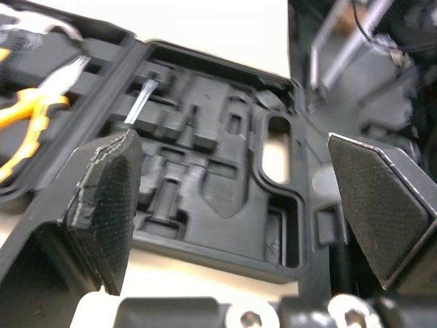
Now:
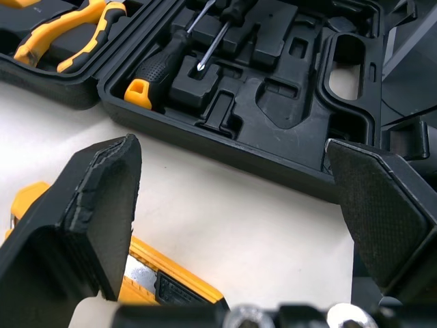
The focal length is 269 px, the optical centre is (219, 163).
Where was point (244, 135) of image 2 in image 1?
[191, 232]
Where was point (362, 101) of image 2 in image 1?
[293, 183]
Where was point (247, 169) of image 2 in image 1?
[197, 263]
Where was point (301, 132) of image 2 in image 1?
[243, 219]
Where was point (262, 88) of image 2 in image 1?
[204, 174]
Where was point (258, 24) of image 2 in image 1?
[195, 106]
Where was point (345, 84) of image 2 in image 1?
[277, 156]
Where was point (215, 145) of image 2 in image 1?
[165, 248]
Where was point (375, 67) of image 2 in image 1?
[300, 145]
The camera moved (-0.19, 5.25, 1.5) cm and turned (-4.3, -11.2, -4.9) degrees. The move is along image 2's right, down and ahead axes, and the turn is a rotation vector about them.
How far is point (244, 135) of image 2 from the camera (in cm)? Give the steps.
Same point in image 1: (191, 232)
Lens distortion: small
With the camera's turn undone = (191, 232) rotated by (4.3, 11.2, 4.9) degrees = (239, 210)
Disparity in y = 210 - 135 = 75 px
Pixels from centre = 210 - 163 = 47 px
Depth = (focal length × move down - pixels from centre × move ahead) / disparity = (269 × 5.25 - 47 × 1.5) / 75 = (1412.25 - 70.5) / 75 = 1341.75 / 75 = 17.9 cm
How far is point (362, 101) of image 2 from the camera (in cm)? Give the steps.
Same point in image 1: (293, 183)
Lens distortion: small
With the camera's turn undone = (293, 183) rotated by (4.3, 11.2, 4.9) degrees = (352, 173)
Disparity in y = 173 - 101 = 72 px
Pixels from centre = 173 - 163 = 10 px
Depth = (focal length × move down - pixels from centre × move ahead) / disparity = (269 × 5.25 - 10 × 1.5) / 72 = (1412.25 - 15) / 72 = 1397.25 / 72 = 19.4 cm
